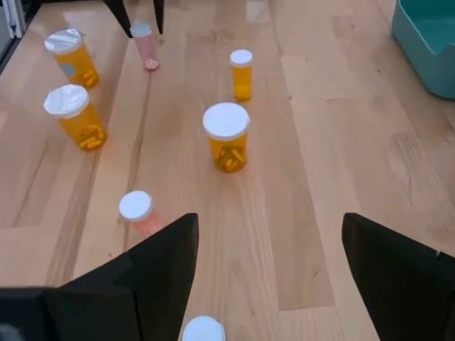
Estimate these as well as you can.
<question>Getting the small bottle located at <242, 57> to the pink bottle located at <140, 29> means moving it which way on screen, right or left?
(a) right
(b) left</question>
<answer>(b) left</answer>
<question>If the gripper moves 0.5 m straight forward, do its fingertips overshoot the position level with the small bottle located at <242, 57>?
(a) No
(b) Yes</question>
<answer>(b) Yes</answer>
<question>Say the robot moves its gripper 0.2 m forward in the direction it's pointing. Would the fingertips end up short of where they'd be level with the pink bottle located at <140, 29>?
(a) Yes
(b) No</question>
<answer>(a) Yes</answer>
<question>gripper needs to back off from the small bottle located at <242, 57> — up or down in the frame?
(a) up
(b) down</question>
<answer>(b) down</answer>
